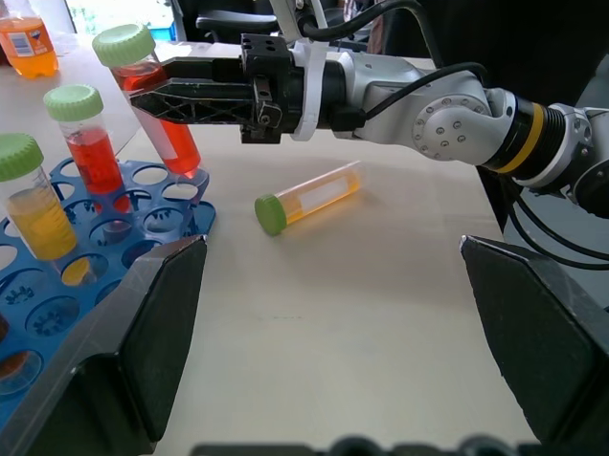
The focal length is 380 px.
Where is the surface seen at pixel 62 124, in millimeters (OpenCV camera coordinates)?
(-143, -61, 220)

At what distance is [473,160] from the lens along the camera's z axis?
0.927 feet

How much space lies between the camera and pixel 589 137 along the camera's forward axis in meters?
0.27

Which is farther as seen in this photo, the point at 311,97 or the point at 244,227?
the point at 244,227

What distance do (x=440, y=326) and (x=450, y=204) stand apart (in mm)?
145

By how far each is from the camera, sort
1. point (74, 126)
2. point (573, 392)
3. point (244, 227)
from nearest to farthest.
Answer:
point (573, 392), point (74, 126), point (244, 227)

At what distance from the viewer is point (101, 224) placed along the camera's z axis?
0.863 ft

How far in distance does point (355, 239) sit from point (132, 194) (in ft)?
0.60

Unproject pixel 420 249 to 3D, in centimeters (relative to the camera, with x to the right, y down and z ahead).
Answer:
(9.9, 1.8, 32.0)

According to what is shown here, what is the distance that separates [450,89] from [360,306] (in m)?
0.17

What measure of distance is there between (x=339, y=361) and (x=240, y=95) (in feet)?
0.60

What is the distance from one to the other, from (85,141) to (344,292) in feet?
0.67

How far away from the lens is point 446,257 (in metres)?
0.31

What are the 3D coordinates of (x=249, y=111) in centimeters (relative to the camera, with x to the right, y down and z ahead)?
(-3.6, -7.7, 24.7)

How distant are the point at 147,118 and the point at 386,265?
0.683 ft

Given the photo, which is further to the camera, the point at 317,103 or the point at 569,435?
the point at 317,103

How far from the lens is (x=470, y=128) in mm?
261

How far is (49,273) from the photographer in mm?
234

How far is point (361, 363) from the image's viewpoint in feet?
0.80

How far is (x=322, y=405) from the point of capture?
0.22 m

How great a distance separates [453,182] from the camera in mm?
392

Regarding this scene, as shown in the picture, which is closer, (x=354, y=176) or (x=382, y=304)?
(x=382, y=304)

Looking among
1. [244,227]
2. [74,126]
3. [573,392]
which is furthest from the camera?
[244,227]
